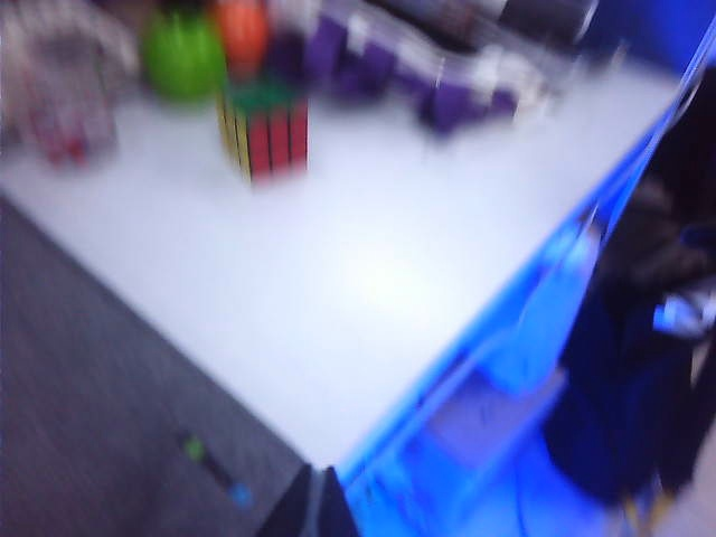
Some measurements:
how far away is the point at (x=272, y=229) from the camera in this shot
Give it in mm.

~405 mm.

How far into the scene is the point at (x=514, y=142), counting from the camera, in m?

~0.524 m.

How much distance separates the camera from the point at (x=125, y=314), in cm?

~31.2 cm.

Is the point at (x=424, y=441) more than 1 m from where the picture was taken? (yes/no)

No.

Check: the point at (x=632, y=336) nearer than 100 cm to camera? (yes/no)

Yes.

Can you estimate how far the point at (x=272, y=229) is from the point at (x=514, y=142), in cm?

~27.4 cm.

